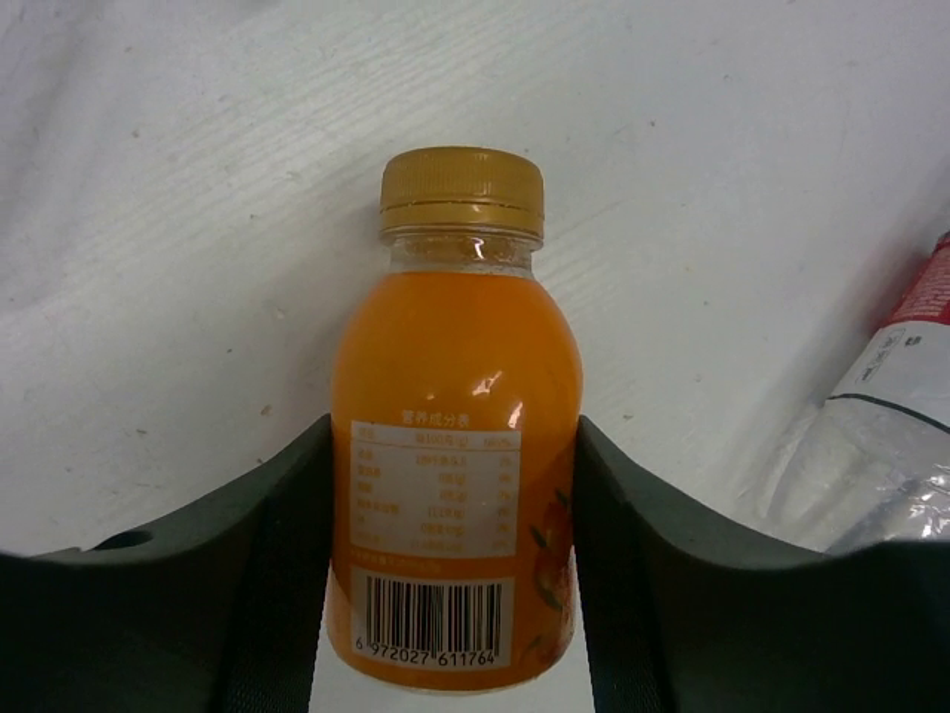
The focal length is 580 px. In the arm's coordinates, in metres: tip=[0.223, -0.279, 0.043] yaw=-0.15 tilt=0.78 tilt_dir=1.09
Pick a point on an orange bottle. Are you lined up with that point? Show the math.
Orange bottle: at (453, 446)
Where the gripper would land, going straight down: (452, 456)
Error right in the image ≈ -0.010 m
Error up in the image ≈ 0.012 m
Image right, in the arm's axes = (cos(yaw), sin(yaw)) = (cos(-0.15), sin(-0.15)) = (0.989, -0.149)
Image up, in the arm's axes = (-sin(yaw), cos(yaw)) = (0.149, 0.989)
Move = error right × image right + error up × image up = -0.010 × (0.989, -0.149) + 0.012 × (0.149, 0.989) = (-0.008, 0.013) m
Goal = tip + move = (0.223, -0.279) + (-0.008, 0.013) = (0.215, -0.266) m
Distance to move = √((-0.008)² + 0.013²) = 0.015 m
Lined up (within 0.02 m)? 0.015 < 0.02, so yes
